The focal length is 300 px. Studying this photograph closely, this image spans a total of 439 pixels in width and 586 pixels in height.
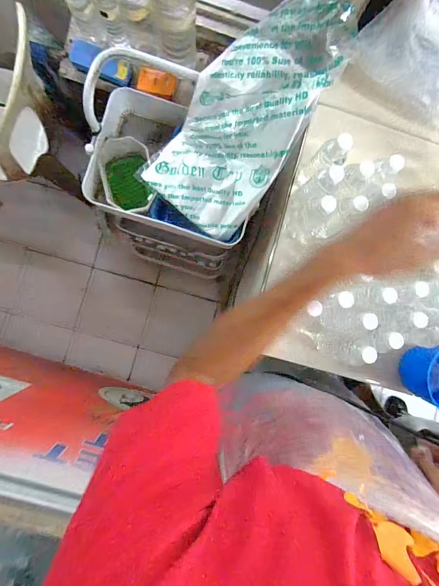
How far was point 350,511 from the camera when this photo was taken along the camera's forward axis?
245 mm

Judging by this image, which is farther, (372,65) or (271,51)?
(372,65)

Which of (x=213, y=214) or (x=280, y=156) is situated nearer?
(x=280, y=156)

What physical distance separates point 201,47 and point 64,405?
3.608 ft

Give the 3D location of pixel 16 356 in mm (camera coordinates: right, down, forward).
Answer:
(-833, 258, 1263)

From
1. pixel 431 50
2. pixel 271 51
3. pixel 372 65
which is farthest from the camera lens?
pixel 372 65

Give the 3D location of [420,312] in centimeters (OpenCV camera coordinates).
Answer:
(35.6, 3.3, 53.1)

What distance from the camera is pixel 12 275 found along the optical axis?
5.143 ft

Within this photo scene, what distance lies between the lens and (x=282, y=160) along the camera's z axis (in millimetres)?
632

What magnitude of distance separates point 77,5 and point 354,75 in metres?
0.636

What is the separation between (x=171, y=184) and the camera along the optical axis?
0.737 meters

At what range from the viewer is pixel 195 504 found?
0.731 feet

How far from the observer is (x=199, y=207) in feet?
2.489

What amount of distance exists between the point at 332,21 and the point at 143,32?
510 mm

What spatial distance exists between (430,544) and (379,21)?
2.794 ft

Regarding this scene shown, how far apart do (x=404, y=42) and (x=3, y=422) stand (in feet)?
4.029

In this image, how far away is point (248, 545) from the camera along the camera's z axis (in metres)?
0.201

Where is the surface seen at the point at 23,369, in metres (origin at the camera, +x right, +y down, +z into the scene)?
(-0.709, 0.275, 1.115)

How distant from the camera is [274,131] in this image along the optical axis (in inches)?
23.79

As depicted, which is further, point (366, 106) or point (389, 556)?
point (366, 106)

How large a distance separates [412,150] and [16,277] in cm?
176.6

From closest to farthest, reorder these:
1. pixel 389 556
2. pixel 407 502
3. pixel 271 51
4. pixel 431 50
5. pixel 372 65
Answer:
pixel 389 556
pixel 407 502
pixel 271 51
pixel 431 50
pixel 372 65

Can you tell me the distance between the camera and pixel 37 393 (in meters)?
0.925
